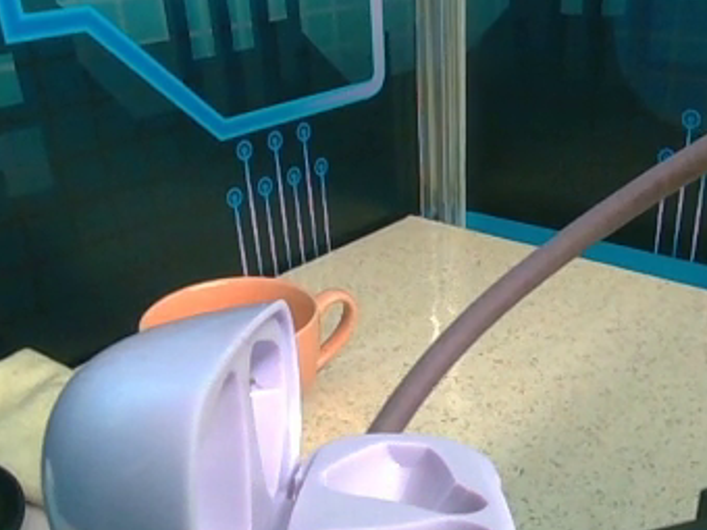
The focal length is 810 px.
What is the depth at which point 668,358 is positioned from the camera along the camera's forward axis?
59.6 cm

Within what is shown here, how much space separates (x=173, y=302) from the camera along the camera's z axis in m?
0.56

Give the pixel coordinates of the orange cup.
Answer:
(321,319)

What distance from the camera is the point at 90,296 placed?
0.65m

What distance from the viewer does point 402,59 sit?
2.829 feet

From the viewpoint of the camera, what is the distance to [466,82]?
0.89 metres

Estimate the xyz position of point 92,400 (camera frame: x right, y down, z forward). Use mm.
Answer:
(-20, 11, 64)

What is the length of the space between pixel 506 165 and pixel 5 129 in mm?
515

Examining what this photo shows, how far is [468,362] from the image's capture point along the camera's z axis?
0.61m

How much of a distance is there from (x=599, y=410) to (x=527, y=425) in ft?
0.17

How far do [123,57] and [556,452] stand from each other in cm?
43.0

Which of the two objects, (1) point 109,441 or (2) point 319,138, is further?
(2) point 319,138

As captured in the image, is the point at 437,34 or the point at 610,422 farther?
the point at 437,34

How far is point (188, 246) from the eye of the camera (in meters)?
0.71

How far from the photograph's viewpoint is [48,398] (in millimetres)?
541

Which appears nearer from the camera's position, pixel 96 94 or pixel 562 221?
pixel 96 94

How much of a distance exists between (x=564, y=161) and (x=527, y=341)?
0.907 ft

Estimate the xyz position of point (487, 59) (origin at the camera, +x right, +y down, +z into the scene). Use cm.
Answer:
(14.2, -21.6, 86.0)
